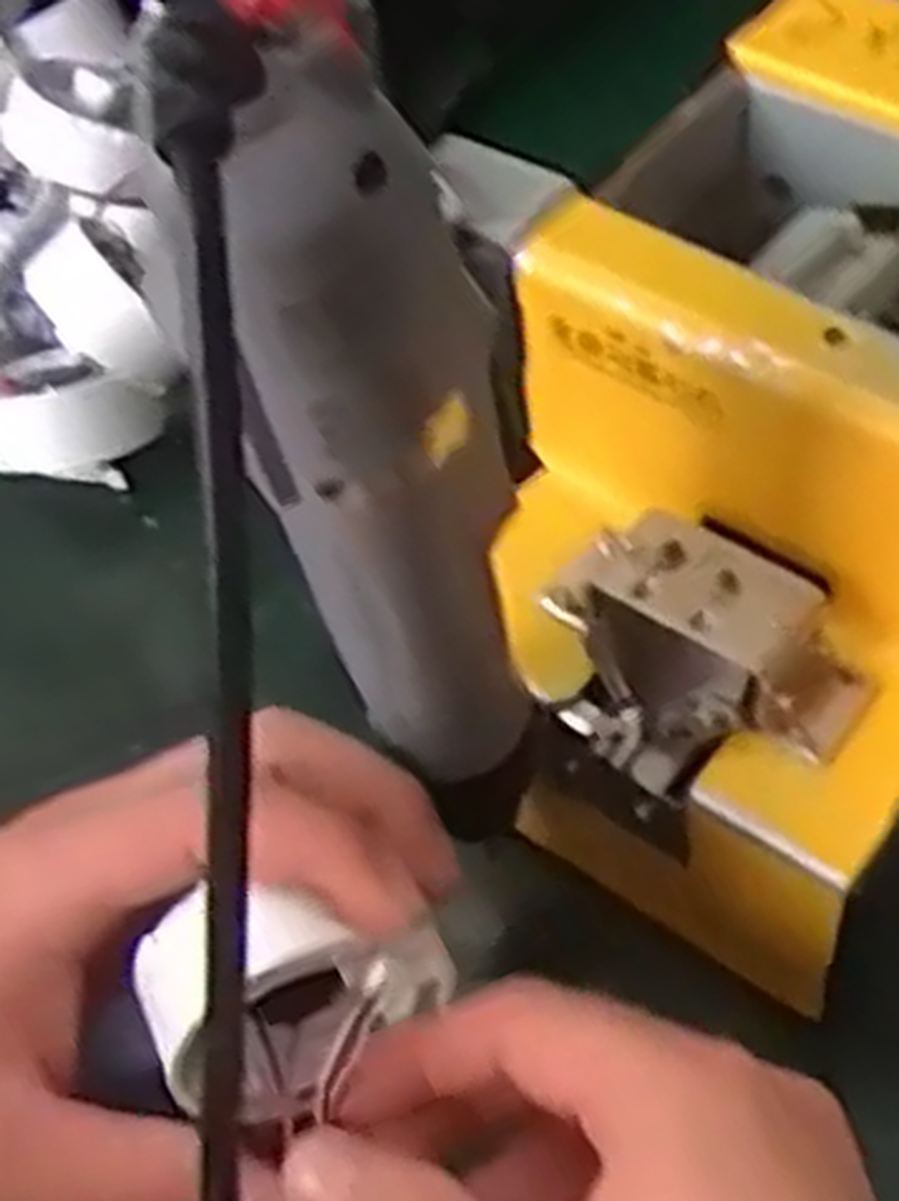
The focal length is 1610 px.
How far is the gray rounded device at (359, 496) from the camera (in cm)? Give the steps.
Edges: (378, 88), (463, 839)
Actual size ~ 13.2 cm
Size in pixels = sqrt((463 - 378)**2 + (839 - 88)**2) = 756 px
Depth = focal length * actual size / size in pixels = 1610 * 13.2 / 756 = 28.1 cm
